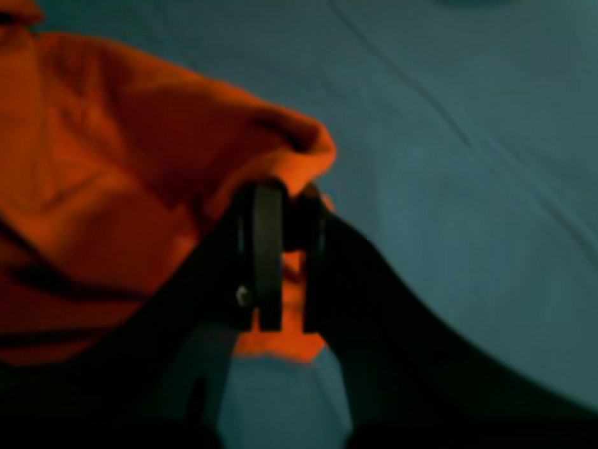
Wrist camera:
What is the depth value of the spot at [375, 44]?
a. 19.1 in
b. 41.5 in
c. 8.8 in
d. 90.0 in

c

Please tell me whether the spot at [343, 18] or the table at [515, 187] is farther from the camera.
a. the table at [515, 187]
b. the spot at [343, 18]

b

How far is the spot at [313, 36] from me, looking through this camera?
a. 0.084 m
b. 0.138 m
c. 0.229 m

c

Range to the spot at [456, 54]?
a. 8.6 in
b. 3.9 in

a

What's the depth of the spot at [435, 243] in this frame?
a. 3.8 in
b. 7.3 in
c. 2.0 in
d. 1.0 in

b

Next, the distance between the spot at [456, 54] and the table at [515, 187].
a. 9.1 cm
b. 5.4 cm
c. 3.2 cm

a

